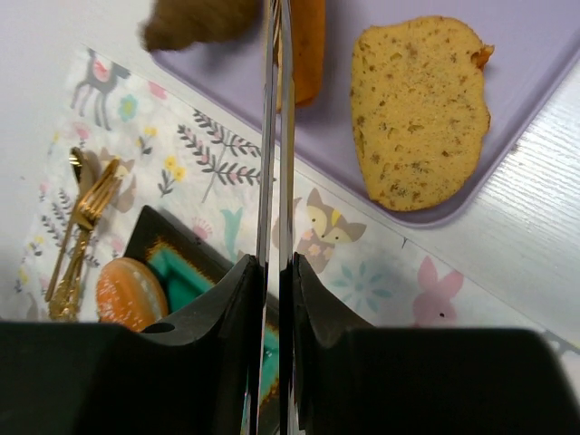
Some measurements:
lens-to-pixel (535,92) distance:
7.9in
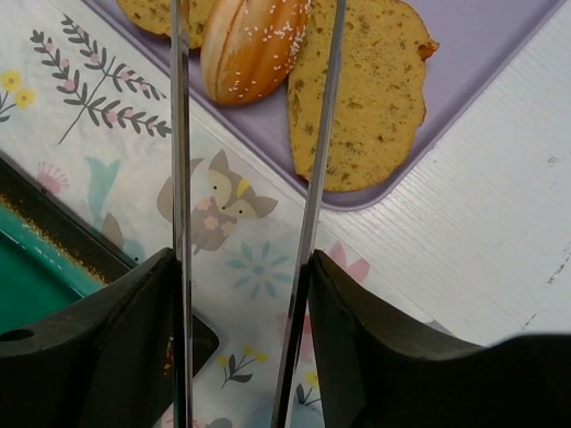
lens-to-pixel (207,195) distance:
10.7in
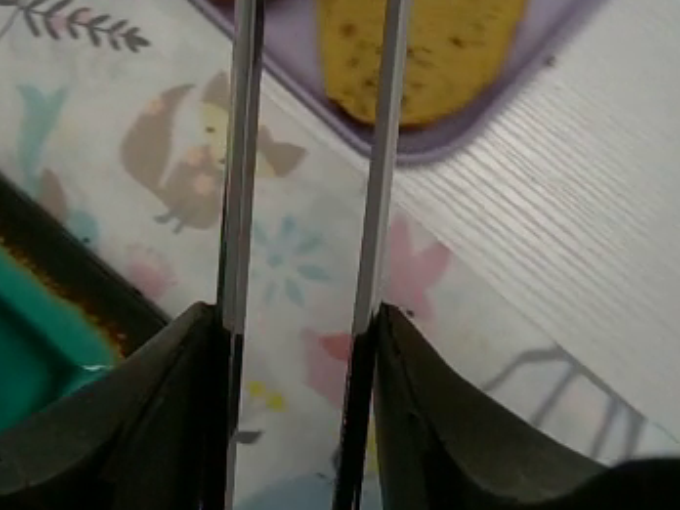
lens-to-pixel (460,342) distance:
11.8in
